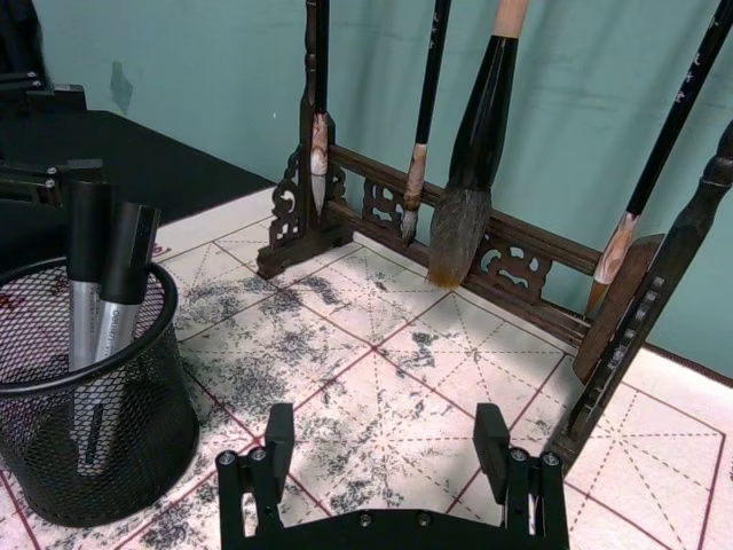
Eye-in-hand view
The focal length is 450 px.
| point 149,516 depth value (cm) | 21.2 |
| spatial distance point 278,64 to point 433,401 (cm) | 37.8 |
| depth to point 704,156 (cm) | 28.3 |
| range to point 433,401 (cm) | 27.9 |
